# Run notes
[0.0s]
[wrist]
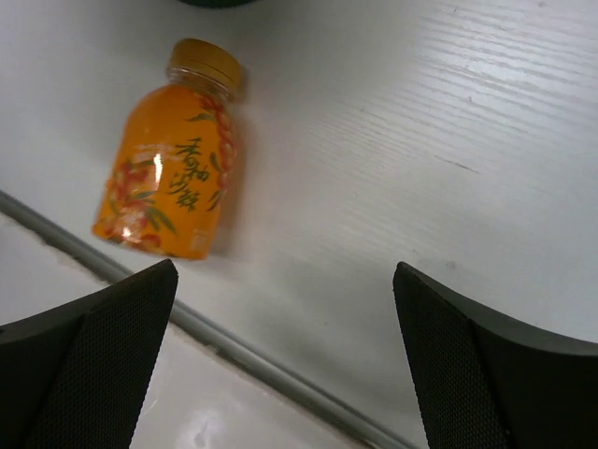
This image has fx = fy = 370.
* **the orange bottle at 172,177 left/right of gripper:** left
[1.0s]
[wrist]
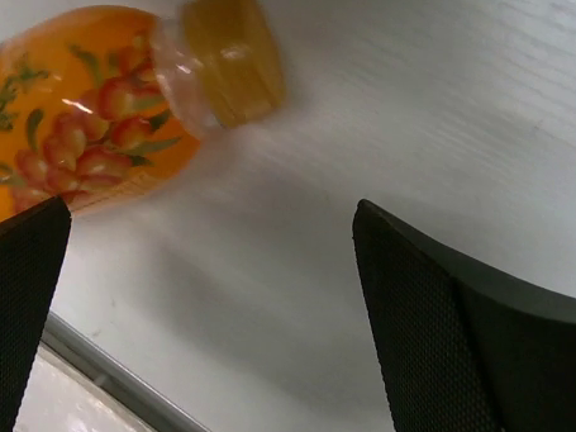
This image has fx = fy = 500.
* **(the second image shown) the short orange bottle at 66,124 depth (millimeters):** 128
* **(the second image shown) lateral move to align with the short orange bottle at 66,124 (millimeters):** 36 left
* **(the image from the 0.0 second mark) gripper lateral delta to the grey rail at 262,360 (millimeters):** 18 left
